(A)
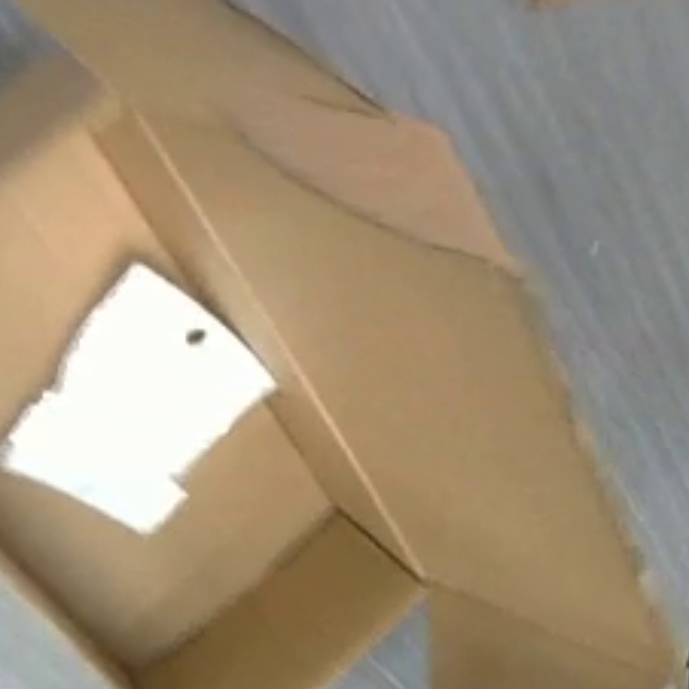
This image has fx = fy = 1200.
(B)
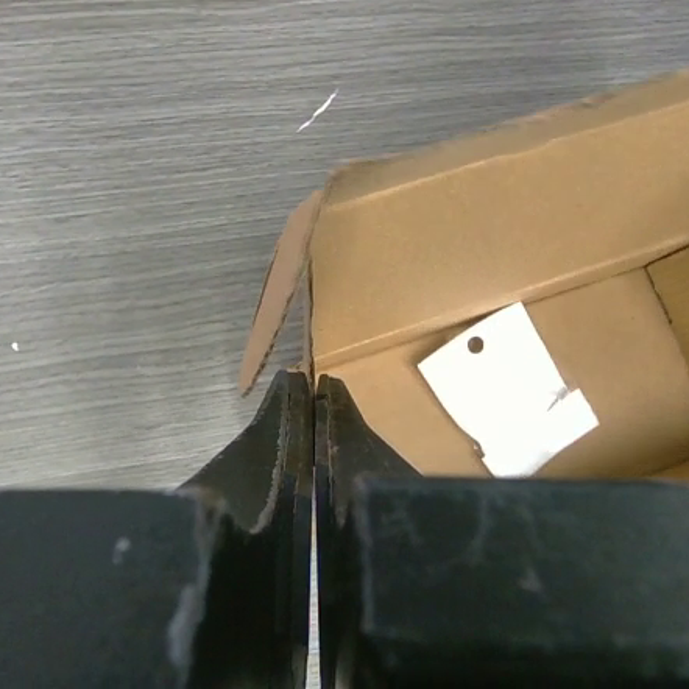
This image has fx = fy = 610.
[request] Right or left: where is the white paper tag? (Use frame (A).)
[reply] left
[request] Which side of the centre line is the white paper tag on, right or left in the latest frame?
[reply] right
